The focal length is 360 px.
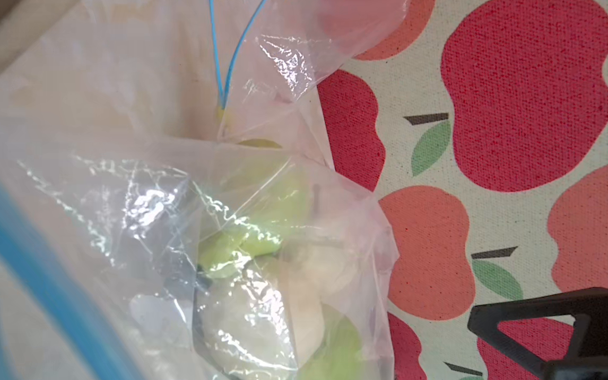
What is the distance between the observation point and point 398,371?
60.0cm

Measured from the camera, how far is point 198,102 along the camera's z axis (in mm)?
246

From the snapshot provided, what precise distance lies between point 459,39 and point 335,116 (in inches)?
5.93

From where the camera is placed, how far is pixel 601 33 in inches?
16.12

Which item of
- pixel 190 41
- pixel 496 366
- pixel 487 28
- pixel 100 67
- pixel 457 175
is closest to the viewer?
pixel 100 67

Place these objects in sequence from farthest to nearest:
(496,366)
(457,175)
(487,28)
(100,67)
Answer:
(496,366), (457,175), (487,28), (100,67)

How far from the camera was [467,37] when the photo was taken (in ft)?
1.460

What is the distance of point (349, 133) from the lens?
1.700 feet

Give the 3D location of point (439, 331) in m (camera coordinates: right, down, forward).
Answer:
(0.188, 0.194, 0.551)

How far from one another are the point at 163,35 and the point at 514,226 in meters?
0.434

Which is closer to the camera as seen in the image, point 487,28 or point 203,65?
point 203,65

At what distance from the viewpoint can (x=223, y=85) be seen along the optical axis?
271 mm

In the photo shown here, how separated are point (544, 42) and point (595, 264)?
0.226m

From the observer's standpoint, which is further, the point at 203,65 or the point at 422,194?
the point at 422,194

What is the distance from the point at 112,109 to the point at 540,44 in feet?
1.363

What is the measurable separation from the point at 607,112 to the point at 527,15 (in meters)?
0.114

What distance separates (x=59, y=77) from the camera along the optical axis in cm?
15.5

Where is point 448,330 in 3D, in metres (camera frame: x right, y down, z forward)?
(0.196, 0.190, 0.546)

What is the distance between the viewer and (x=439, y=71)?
18.16 inches

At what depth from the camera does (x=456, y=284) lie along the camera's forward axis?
20.55 inches

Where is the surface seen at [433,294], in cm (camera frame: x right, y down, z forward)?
(17.2, 13.9, 53.8)

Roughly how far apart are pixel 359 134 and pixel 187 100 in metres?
0.314
